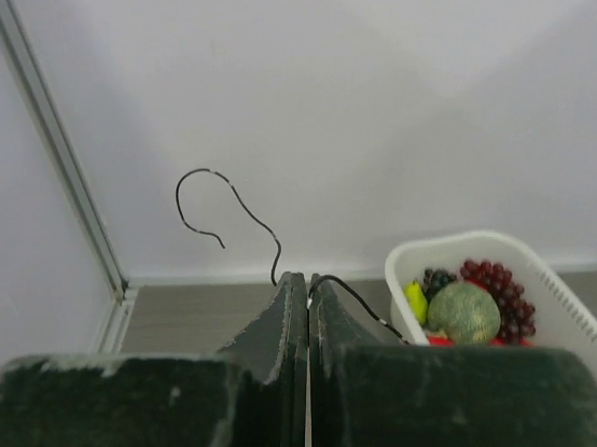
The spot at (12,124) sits 59.4 cm from the camera.
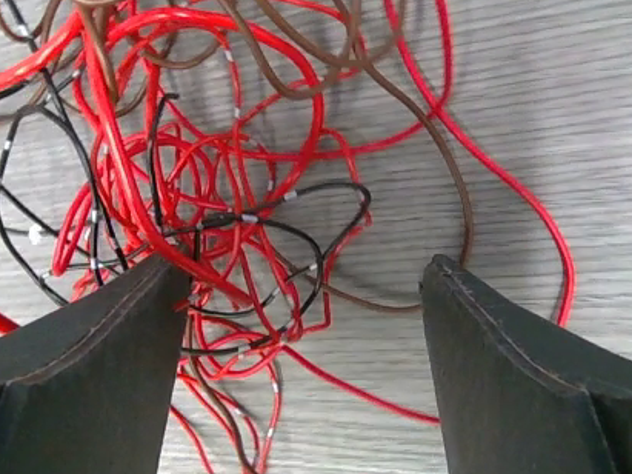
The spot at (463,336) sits 11.2 cm from the camera.
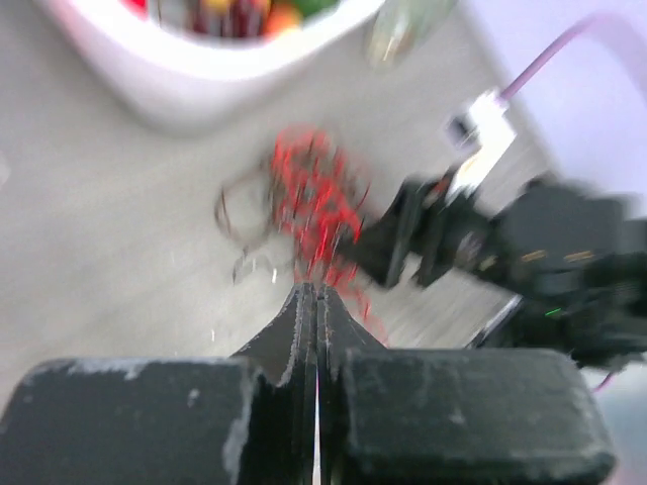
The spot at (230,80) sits 30.2 cm from the camera.
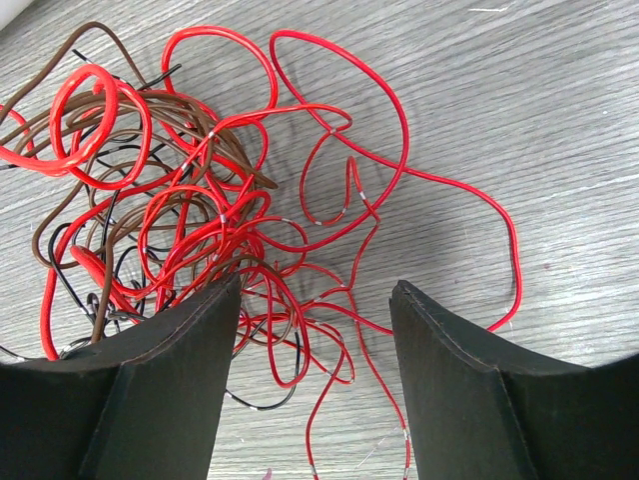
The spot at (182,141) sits 16.5 cm from the camera.
